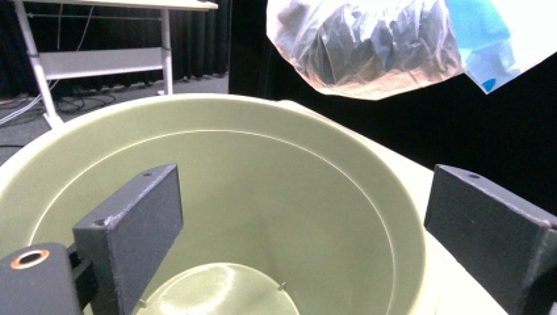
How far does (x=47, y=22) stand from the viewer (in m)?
1.734

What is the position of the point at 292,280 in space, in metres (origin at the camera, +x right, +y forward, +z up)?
(0.013, 0.260, -0.112)

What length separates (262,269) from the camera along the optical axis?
276 mm

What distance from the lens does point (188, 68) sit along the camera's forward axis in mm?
2550

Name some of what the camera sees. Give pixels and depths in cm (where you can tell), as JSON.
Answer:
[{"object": "bag", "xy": [368, 46]}, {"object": "bare bin", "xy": [276, 171], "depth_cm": 24.8}]

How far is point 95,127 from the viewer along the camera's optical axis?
186 mm

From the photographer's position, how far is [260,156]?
24.8 centimetres

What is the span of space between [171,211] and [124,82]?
8.709 feet

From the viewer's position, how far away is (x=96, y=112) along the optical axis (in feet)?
0.620

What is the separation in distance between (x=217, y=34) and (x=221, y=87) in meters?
0.465

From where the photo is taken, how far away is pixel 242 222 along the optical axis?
0.266 meters

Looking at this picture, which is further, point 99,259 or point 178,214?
point 178,214

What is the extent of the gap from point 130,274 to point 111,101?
7.883 feet

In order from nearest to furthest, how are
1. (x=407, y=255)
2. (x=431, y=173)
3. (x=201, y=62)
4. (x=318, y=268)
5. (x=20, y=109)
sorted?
1. (x=407, y=255)
2. (x=318, y=268)
3. (x=431, y=173)
4. (x=20, y=109)
5. (x=201, y=62)

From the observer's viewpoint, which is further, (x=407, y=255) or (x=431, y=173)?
(x=431, y=173)

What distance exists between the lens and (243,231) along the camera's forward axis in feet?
0.881

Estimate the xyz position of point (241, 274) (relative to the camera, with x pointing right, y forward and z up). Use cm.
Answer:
(-3.6, 27.2, -11.2)

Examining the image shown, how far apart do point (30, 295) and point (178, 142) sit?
195 millimetres
